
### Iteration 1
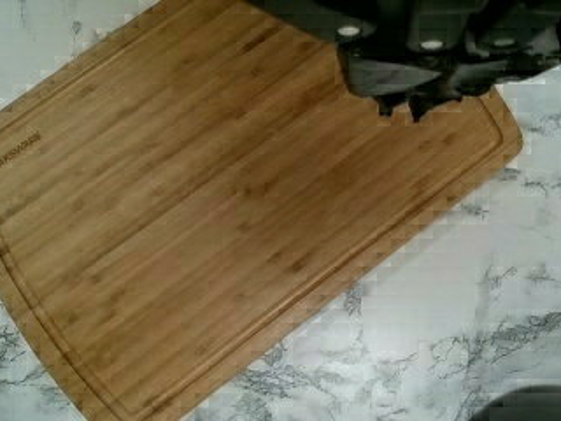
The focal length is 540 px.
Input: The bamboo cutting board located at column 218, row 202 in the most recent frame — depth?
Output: approx. 0.436 metres

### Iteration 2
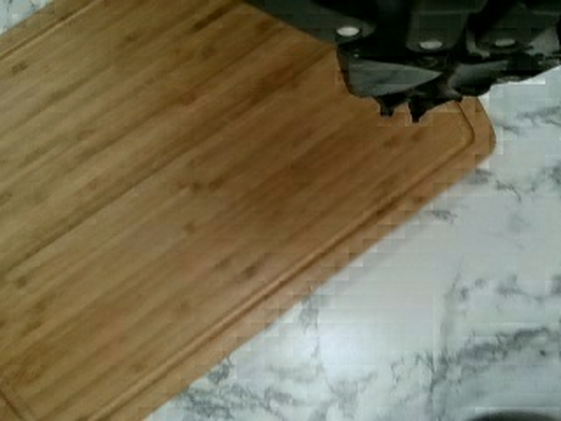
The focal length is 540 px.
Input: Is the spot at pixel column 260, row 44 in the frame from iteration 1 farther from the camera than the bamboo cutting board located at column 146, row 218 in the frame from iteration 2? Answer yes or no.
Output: yes
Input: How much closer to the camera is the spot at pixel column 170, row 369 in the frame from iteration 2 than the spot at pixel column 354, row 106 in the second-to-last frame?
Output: 0.070 metres
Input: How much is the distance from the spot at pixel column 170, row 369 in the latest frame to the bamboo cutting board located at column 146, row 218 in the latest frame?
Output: approx. 0.106 metres
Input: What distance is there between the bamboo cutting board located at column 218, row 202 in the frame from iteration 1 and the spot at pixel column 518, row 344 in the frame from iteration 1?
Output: approx. 0.256 metres
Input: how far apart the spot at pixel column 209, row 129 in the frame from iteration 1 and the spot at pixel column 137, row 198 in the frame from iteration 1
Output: approx. 0.081 metres
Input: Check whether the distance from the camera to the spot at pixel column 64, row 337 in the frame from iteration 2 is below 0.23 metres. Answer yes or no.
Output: no
